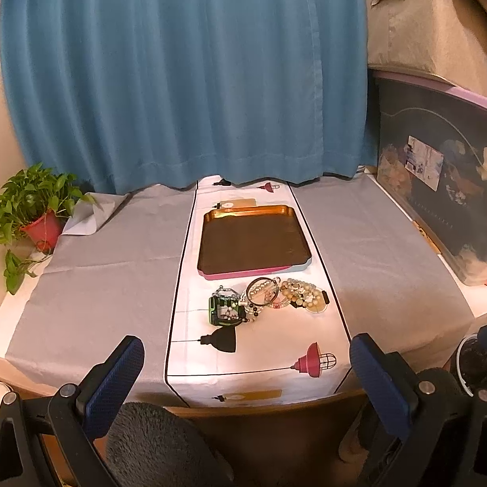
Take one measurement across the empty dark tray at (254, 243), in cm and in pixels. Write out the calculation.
Physical span ≈ 26.0 cm
Opposite edges: (200, 243), (303, 233)
Span in the image = √((303 - 200)² + (243 - 233)²) = 103 px
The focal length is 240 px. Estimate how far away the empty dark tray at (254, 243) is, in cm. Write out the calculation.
Distance from the camera = focal length × physical span / span in the image = 240 × 26.0 / 103 = 60.6 cm
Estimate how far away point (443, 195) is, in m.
0.452
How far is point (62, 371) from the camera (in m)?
0.366
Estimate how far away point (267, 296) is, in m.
0.471
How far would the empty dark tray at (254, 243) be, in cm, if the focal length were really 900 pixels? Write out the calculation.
Distance from the camera = focal length × physical span / span in the image = 900 × 26.0 / 103 = 227.2 cm
